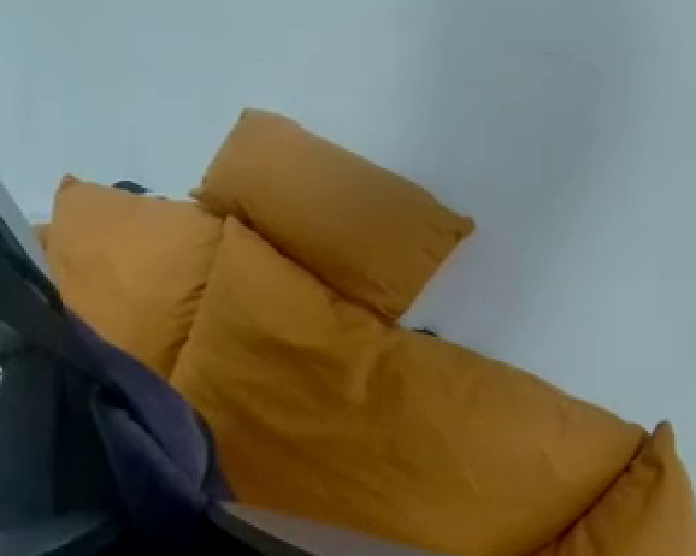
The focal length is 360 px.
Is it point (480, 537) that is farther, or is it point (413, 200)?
point (413, 200)

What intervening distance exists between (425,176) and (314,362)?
282 mm

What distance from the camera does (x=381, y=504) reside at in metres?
0.348

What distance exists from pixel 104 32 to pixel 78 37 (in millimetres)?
155

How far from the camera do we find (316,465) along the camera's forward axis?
0.365 metres

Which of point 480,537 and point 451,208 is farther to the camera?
point 451,208

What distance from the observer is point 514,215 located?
46.0 cm

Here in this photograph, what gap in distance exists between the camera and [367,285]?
1.451ft

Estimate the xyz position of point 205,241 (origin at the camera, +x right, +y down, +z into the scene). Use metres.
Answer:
(-0.203, -0.057, 0.510)

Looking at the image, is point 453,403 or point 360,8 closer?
point 453,403

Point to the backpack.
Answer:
(121,427)

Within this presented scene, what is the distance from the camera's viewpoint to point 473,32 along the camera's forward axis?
1.420ft

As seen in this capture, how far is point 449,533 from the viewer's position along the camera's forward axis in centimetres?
33.5

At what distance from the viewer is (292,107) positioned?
0.558m

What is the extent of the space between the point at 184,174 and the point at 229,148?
260mm

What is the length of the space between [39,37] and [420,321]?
144.4 cm

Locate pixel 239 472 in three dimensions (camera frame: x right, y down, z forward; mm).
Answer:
(-115, 233, 388)

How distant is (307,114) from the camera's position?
0.551 metres
